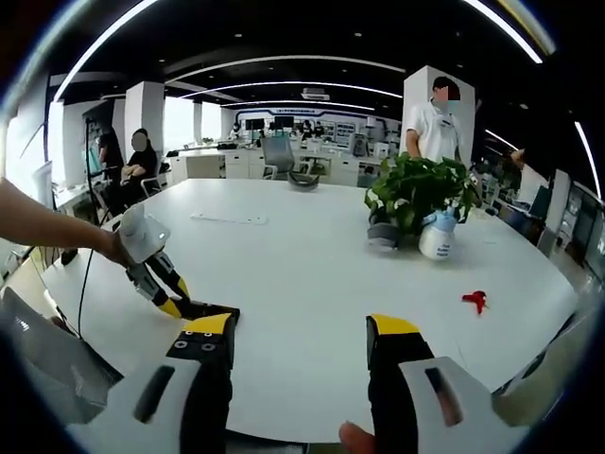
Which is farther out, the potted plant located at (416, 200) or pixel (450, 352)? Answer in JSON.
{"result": "potted plant located at (416, 200)"}
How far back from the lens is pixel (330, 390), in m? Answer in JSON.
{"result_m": 0.207}
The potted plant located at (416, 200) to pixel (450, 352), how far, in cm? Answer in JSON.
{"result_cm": 39.6}
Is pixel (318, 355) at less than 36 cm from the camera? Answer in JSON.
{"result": true}
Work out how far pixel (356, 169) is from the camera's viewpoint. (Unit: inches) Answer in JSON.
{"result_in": 93.3}
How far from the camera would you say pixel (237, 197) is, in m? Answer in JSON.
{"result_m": 0.893}
